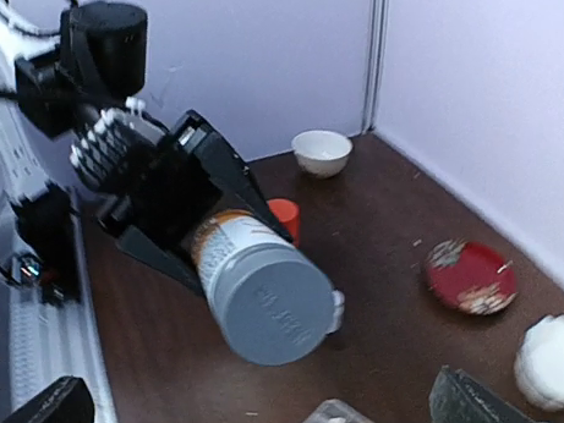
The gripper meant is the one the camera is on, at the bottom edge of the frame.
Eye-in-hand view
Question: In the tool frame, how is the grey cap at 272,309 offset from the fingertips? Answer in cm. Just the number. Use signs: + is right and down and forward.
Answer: 0.5, 2.9, 7.0

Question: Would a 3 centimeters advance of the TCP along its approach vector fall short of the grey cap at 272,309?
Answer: yes

